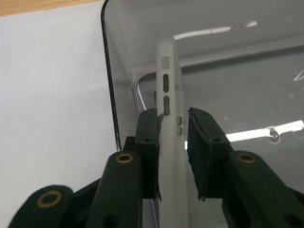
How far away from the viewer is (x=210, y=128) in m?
0.086

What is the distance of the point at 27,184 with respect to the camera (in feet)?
0.571

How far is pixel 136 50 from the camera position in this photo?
20.8 centimetres

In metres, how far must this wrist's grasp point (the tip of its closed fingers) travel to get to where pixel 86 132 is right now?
0.102

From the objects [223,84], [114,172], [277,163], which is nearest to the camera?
[114,172]

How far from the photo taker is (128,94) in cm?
19.2

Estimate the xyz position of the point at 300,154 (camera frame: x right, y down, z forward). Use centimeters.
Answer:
(12.4, 3.4, 17.1)

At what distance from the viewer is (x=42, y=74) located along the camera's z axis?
206mm

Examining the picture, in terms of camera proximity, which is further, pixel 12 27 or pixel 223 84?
pixel 12 27

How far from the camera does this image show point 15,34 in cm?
22.3

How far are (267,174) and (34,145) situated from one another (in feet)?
0.612

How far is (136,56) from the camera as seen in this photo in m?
0.206

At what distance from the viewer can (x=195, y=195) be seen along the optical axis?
16.4 cm

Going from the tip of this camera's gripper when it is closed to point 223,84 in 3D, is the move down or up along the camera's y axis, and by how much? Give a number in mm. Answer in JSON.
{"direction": "up", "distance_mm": 34}

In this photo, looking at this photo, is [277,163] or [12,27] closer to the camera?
[277,163]

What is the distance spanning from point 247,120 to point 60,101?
0.174 m

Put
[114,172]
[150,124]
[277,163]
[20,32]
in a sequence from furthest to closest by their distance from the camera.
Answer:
[20,32] → [277,163] → [150,124] → [114,172]

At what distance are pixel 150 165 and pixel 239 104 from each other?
0.454 feet

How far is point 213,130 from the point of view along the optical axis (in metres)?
0.084

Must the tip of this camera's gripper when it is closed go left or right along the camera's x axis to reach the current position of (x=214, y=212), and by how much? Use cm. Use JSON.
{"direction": "right", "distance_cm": 3.8}

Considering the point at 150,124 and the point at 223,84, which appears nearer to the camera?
the point at 150,124

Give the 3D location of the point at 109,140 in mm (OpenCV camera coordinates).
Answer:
(-38, 23, 183)

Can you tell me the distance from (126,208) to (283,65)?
20.8cm

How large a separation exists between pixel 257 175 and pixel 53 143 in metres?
0.171

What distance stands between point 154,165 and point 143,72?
13.7cm

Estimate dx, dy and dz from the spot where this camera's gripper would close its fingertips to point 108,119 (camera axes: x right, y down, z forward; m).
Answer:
(-0.050, -0.002, 0.076)

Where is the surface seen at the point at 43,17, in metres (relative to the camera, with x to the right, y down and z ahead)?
(-0.121, -0.108, 0.228)
